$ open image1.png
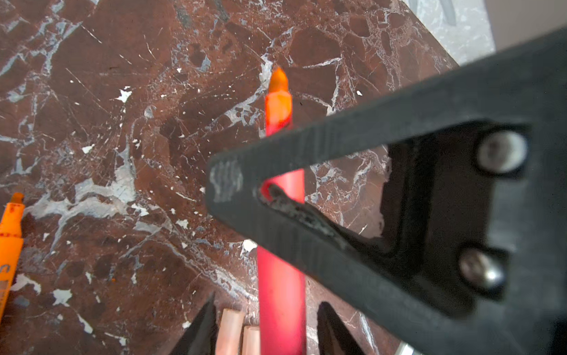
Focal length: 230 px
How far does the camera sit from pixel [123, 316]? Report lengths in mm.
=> I'd say 144 millimetres.
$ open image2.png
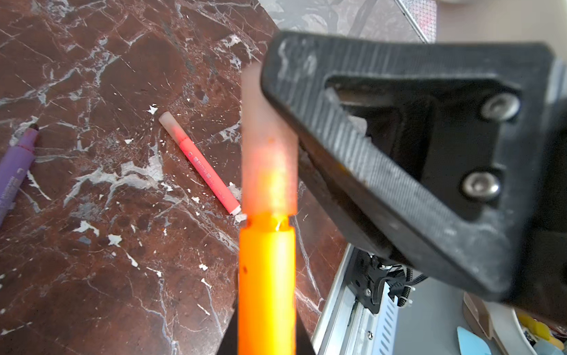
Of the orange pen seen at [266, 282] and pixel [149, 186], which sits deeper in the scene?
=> Probably pixel [149, 186].
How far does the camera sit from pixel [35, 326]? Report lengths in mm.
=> I'd estimate 140 millimetres.
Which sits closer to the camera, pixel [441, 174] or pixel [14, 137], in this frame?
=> It looks like pixel [441, 174] is nearer.
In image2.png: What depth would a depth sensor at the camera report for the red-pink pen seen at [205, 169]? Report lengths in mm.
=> Depth: 258 millimetres.
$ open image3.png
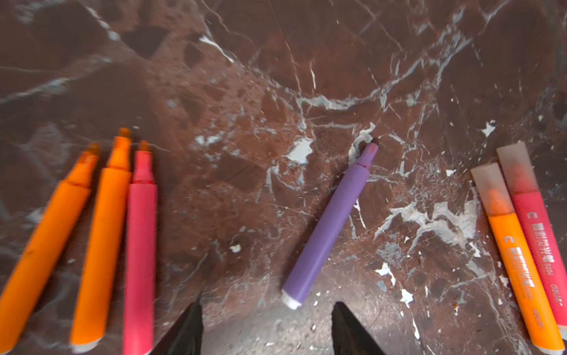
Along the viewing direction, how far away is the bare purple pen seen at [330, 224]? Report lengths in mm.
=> Around 155 millimetres.
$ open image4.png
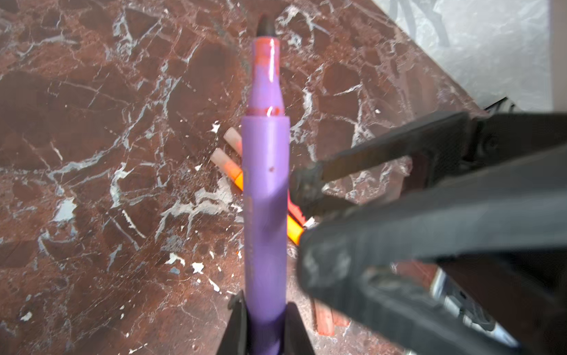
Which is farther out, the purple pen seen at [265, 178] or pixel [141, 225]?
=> I'd go with pixel [141, 225].
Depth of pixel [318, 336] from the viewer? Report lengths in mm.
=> Roughly 229 millimetres.
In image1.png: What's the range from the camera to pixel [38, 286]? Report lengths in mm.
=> It's roughly 133 millimetres from the lens.
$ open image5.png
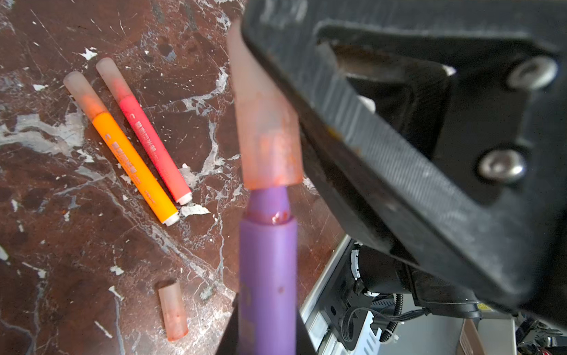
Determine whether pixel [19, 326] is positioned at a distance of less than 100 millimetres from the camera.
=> nope
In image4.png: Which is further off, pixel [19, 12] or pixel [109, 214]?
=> Pixel [19, 12] lies farther out.
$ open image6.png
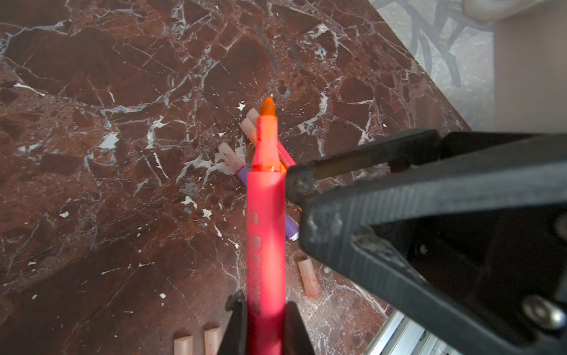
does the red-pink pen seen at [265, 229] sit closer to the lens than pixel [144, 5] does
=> yep
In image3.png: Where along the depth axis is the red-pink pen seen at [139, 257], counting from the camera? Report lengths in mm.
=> It's about 130 millimetres away.
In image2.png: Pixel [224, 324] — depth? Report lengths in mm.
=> Pixel [224, 324] sits about 215 millimetres away.
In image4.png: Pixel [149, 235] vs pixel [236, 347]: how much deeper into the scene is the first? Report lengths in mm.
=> 145 millimetres, approximately.
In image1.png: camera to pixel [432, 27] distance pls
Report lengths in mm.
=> 421 millimetres or so.
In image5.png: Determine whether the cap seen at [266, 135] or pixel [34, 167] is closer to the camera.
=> The nearer one is the cap seen at [266, 135].
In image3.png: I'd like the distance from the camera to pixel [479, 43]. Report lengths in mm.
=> Approximately 208 millimetres.
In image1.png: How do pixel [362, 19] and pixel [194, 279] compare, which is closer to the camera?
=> Pixel [194, 279] is the nearer one.
